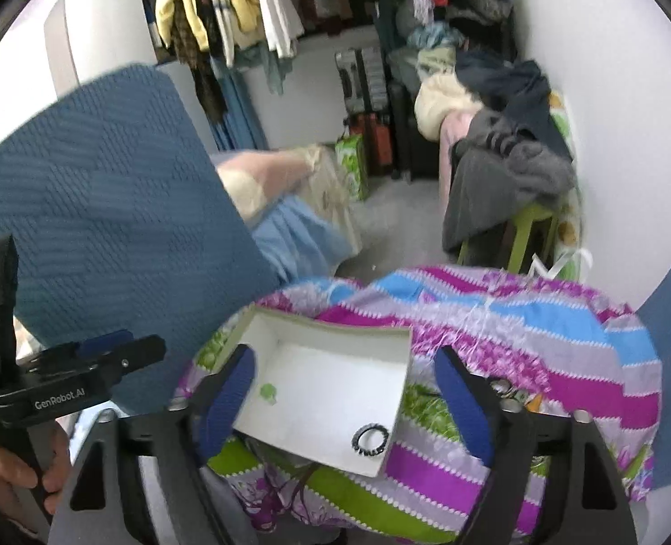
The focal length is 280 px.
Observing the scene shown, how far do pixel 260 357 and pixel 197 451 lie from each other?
0.388 meters

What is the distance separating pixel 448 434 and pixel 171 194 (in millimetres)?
488

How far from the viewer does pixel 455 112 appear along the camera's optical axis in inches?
34.06

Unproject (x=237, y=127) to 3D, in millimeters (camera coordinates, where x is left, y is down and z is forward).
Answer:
(869, -1276, 2089)

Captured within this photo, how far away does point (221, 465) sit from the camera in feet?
0.836

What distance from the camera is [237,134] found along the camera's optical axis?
2.134 meters

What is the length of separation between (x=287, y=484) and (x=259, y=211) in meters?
0.462

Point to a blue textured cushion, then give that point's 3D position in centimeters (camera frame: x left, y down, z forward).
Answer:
(109, 198), at (25.7, -8.4, 22.8)

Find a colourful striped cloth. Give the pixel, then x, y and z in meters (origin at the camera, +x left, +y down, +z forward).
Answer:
(546, 334), at (-0.337, 0.099, 0.341)

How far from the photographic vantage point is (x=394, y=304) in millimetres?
477

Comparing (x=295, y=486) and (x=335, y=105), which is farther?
(x=335, y=105)

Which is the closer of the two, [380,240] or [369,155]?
[380,240]

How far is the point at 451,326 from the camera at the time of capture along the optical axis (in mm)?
404

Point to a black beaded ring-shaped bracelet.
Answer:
(370, 439)

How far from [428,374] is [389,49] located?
189.5cm

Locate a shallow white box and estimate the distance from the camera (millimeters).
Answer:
[325, 329], 363 millimeters

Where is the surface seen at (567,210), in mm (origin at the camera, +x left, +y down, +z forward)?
(-734, -199, 629)

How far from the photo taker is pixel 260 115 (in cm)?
214.4

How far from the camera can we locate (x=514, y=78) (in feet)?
2.166

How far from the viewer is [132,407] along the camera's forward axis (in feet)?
0.801

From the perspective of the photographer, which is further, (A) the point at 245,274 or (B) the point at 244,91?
(B) the point at 244,91
